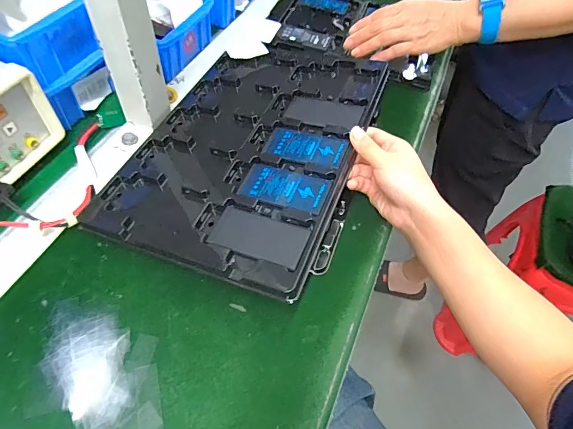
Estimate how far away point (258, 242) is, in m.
0.341
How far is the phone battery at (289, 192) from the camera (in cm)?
37.5
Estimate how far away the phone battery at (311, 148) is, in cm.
40.8
